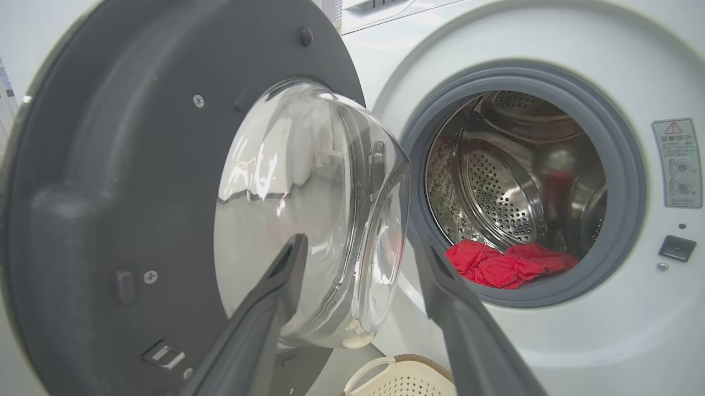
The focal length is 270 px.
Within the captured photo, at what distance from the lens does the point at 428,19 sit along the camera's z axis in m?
0.362

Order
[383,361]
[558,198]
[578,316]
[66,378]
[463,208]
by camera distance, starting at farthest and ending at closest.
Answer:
1. [463,208]
2. [558,198]
3. [383,361]
4. [578,316]
5. [66,378]

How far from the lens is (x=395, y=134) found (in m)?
0.479

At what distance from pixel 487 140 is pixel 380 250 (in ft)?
1.890

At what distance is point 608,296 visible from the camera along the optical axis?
299 mm

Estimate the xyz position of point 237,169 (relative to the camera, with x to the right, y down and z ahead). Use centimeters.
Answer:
(-8.0, -3.6, 19.1)

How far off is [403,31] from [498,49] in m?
0.146

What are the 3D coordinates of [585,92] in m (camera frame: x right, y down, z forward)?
(0.242, -0.132, 0.267)

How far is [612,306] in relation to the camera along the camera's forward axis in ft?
0.974

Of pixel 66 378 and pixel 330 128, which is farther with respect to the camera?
pixel 330 128

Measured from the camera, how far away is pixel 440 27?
354 millimetres

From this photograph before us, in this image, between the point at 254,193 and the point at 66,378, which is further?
the point at 254,193

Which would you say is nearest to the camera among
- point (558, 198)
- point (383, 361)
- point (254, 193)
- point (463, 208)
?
point (254, 193)

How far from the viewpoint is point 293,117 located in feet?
0.723

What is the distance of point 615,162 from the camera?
263 mm

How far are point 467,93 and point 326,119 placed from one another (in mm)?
233

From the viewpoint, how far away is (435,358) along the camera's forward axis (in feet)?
1.727

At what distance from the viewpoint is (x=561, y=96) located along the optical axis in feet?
0.929

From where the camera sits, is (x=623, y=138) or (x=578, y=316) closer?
(x=623, y=138)

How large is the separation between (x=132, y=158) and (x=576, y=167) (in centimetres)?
74.7

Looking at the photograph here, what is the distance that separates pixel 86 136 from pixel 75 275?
0.068 m

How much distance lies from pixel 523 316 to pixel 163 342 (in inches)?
17.00

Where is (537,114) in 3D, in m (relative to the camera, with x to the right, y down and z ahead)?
(0.425, -0.239, 0.601)
